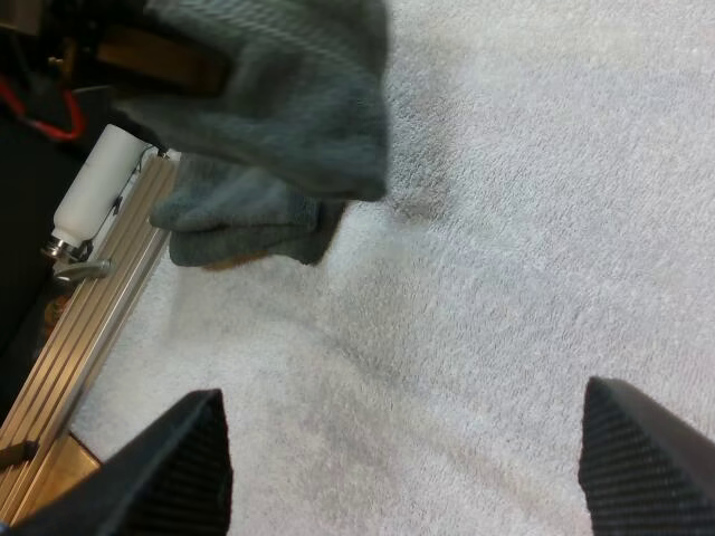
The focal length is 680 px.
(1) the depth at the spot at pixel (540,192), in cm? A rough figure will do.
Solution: 42 centimetres
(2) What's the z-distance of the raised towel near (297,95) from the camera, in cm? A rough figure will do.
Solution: 32 centimetres
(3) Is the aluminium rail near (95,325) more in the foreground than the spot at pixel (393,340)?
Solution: no
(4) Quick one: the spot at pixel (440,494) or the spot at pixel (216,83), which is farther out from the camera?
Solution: the spot at pixel (440,494)
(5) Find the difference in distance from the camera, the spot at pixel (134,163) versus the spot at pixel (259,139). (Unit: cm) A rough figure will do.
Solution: 80 centimetres
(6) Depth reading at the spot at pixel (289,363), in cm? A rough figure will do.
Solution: 48 centimetres
